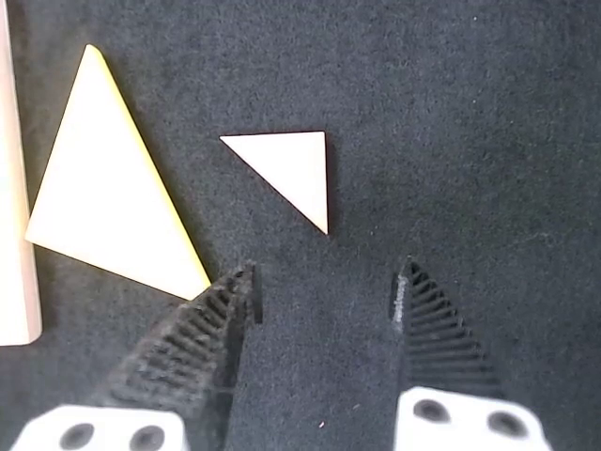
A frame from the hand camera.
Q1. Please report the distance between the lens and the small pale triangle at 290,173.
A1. 150 mm from the camera.

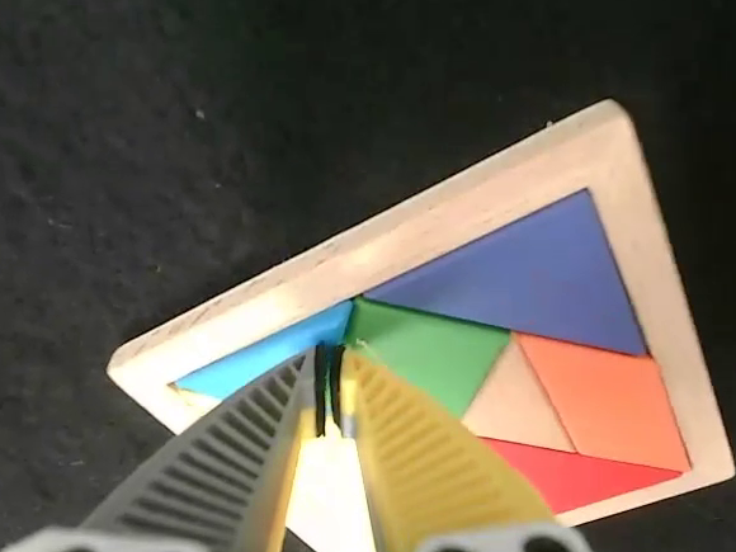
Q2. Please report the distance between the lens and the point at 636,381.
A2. 136 mm from the camera.

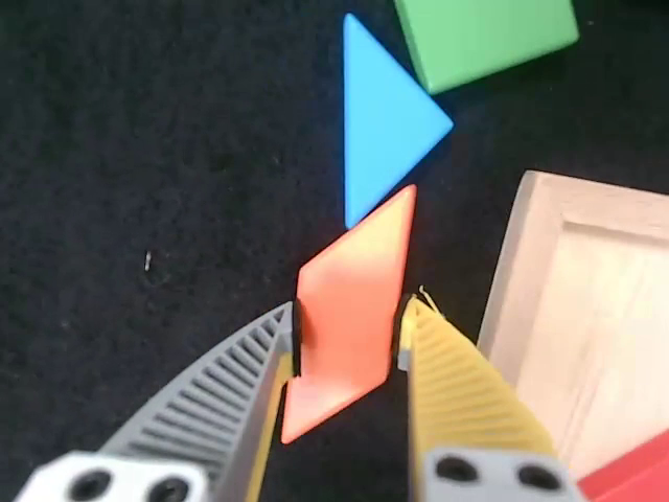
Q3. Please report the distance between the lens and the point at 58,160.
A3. 111 mm from the camera.

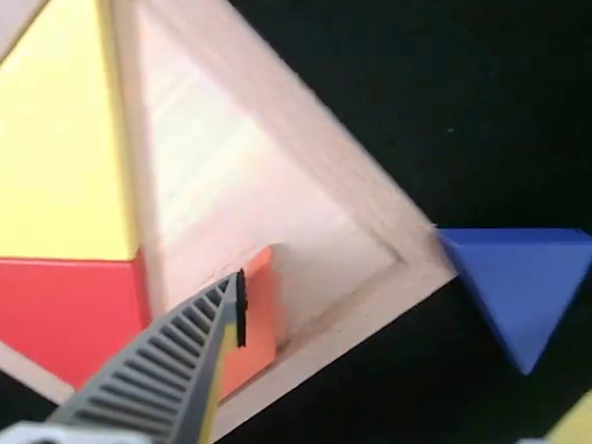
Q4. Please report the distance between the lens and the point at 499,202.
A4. 131 mm from the camera.

